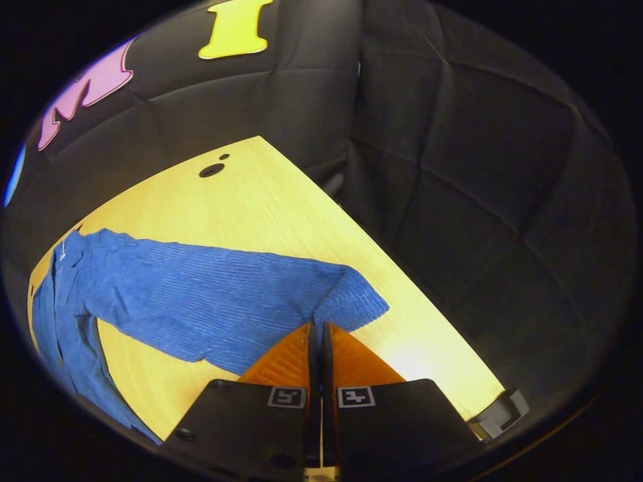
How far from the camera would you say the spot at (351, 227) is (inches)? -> Somewhere near 10 inches.
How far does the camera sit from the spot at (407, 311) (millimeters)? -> About 166 millimeters from the camera.
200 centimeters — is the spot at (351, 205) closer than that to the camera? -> Yes.
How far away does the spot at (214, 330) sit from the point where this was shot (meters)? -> Its depth is about 0.15 meters.
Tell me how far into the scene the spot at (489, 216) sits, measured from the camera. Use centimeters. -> Roughly 36 centimeters from the viewpoint.
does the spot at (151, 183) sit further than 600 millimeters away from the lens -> No.
